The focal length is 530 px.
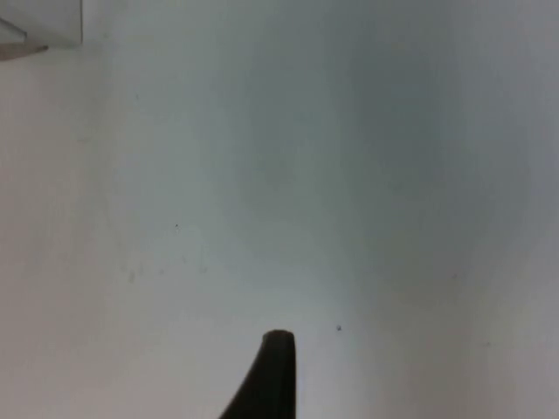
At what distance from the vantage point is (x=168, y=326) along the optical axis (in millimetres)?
284

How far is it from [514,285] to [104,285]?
21.1 centimetres

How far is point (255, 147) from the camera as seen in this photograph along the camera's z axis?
0.905 feet

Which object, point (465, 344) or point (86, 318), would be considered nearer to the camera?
point (465, 344)

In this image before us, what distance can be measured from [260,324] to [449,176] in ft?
0.40

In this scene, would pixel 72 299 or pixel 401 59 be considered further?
pixel 72 299

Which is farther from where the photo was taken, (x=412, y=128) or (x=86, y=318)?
(x=86, y=318)

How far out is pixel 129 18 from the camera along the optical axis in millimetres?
281

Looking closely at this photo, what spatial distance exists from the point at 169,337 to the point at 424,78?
0.613ft

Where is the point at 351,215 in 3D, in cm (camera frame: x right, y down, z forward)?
(3.7, -0.5, 27.1)

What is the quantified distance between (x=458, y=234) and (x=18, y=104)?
24.1 cm

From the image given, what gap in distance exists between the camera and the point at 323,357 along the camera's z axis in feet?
0.90

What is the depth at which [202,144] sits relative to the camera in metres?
0.28

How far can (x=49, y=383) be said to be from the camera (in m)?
0.29

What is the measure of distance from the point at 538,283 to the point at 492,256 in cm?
2.5

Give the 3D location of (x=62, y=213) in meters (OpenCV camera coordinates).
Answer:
(-0.116, -0.006, 0.288)

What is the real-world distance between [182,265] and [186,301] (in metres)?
0.02

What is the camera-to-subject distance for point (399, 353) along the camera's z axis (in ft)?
0.89

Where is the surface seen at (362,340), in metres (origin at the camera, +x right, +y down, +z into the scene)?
(0.043, 0.059, 0.272)

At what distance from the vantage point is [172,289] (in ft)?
0.93

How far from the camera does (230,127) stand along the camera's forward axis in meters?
0.28
